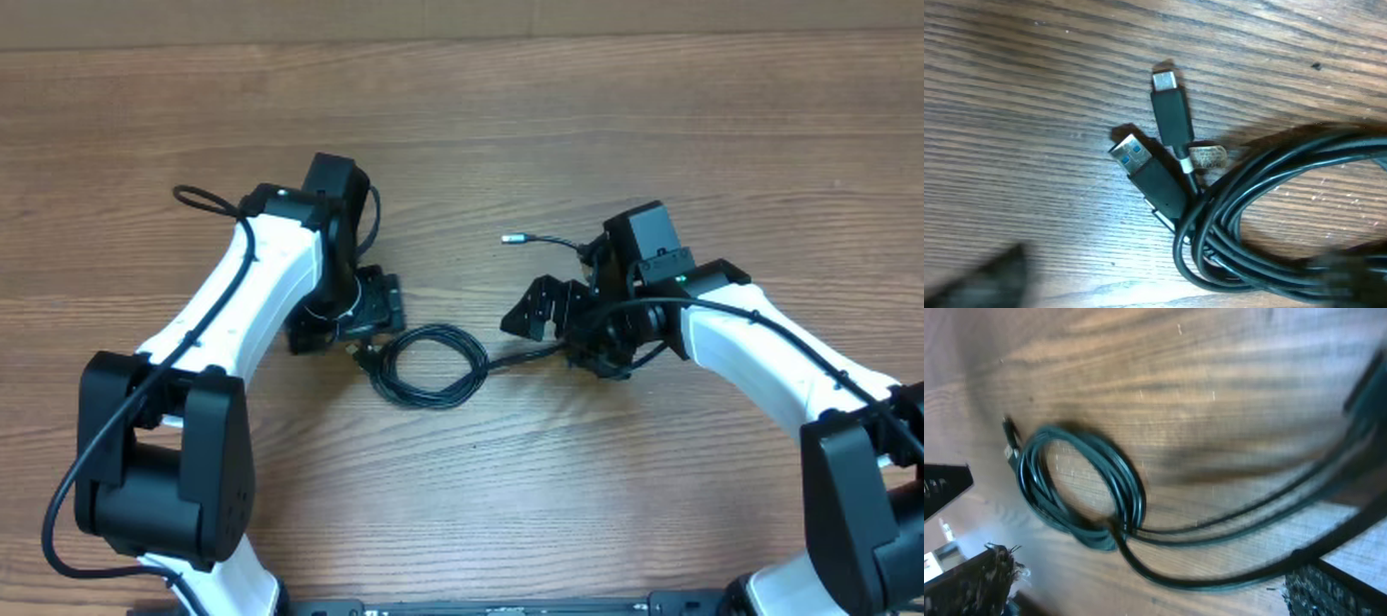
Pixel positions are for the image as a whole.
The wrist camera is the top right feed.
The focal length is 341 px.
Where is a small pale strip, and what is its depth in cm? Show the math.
Position in the image: (1208, 155)
Opposite edges: (1191, 157), (1227, 157)
Span in the image = 1227 − 1191 = 36 px
Actual span ≈ 1.6 cm
Distance from the camera = focal length × actual span / span in the image = 341 × 1.6 / 36 = 15.2 cm
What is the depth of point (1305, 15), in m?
0.116
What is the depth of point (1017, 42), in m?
0.115
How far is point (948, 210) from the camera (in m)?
0.148
